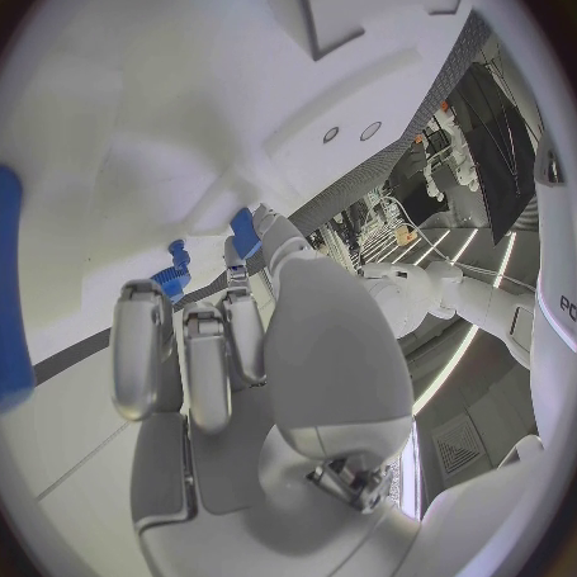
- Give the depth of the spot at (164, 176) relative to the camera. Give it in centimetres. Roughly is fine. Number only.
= 6
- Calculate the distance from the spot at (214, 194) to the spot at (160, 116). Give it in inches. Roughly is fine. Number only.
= 2
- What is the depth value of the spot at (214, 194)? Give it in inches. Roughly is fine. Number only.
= 4
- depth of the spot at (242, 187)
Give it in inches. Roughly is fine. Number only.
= 4
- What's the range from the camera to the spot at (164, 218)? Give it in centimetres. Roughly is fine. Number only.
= 8
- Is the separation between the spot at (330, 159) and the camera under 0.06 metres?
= No
